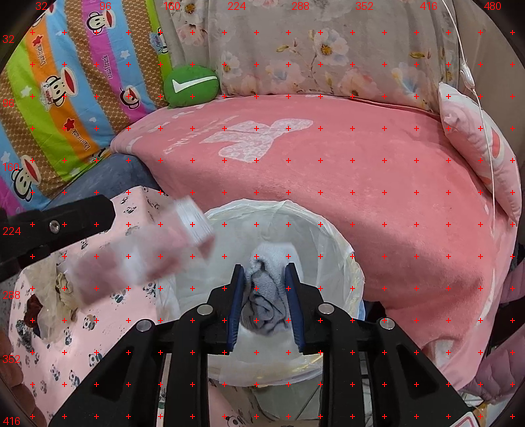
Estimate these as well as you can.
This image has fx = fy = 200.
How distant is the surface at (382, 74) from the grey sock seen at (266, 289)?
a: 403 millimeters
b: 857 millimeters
b
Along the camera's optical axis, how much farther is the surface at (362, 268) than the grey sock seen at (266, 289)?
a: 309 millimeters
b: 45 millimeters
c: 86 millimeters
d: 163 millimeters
d
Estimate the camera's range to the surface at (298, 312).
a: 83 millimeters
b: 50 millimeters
a
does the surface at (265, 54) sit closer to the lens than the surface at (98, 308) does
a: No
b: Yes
a
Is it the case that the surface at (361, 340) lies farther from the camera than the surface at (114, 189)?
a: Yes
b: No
b
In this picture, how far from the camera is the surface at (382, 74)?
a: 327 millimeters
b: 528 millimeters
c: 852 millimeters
b
